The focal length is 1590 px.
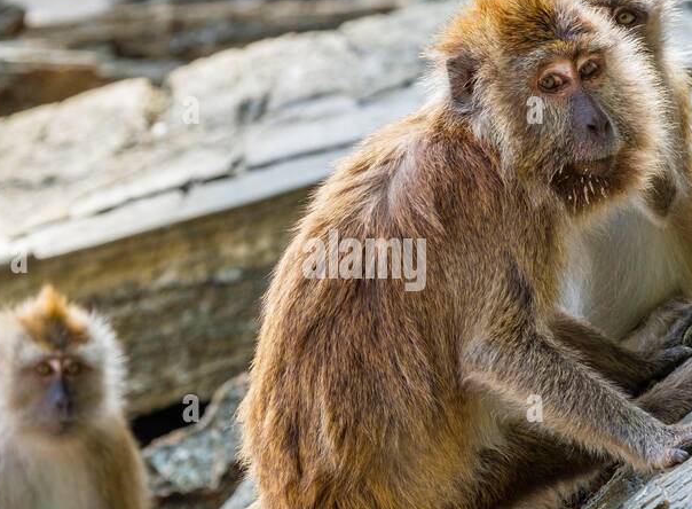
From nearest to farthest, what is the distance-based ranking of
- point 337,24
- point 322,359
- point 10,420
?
point 322,359, point 10,420, point 337,24

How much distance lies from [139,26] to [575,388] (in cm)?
927

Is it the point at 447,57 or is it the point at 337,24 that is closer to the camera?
the point at 447,57

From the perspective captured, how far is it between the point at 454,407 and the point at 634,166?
3.11 ft

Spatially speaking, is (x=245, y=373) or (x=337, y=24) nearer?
(x=245, y=373)

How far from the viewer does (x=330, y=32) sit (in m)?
11.4

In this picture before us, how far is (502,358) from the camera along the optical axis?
4842mm

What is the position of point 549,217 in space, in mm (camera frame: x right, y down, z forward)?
(638, -116, 4977)

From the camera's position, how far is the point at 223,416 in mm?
8536

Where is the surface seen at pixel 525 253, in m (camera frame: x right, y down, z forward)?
(0.56, 0.00, 4.94)

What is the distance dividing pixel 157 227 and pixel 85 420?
1.60 metres

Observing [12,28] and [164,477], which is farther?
[12,28]

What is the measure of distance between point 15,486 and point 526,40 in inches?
160

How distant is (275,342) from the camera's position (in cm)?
505

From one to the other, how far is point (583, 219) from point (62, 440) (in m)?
3.74

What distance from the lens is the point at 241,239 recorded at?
9111mm

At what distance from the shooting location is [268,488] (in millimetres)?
5099

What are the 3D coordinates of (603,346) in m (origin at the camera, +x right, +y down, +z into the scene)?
(0.84, 0.30, 5.19)

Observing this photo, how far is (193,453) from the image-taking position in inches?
341

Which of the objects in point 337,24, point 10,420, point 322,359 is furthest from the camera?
point 337,24

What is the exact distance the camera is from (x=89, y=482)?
7.90 meters

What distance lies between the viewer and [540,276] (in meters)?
4.95

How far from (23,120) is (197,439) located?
3472mm
